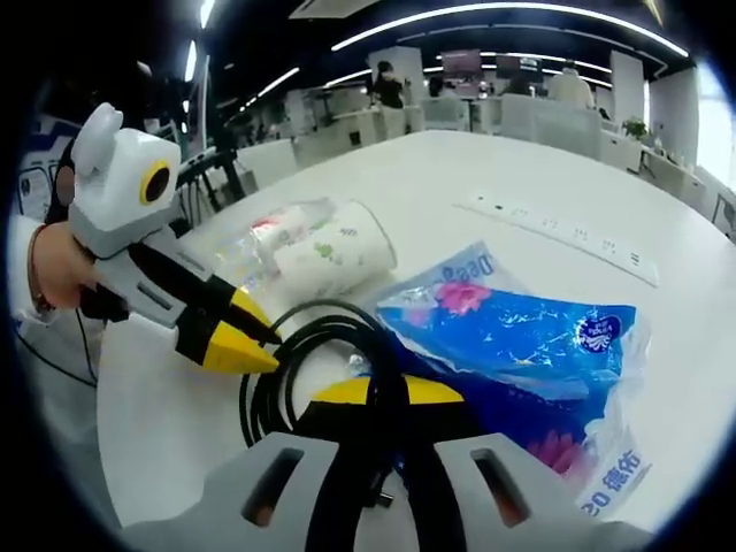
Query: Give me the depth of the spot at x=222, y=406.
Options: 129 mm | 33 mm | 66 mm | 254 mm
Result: 129 mm
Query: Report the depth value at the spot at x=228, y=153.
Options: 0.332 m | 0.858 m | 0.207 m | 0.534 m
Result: 0.534 m
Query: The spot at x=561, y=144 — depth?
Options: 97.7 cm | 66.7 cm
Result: 66.7 cm
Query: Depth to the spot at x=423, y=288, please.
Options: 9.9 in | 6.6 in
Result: 6.6 in
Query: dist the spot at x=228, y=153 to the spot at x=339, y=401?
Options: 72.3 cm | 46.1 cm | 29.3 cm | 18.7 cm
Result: 72.3 cm
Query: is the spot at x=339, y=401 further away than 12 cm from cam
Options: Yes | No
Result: No
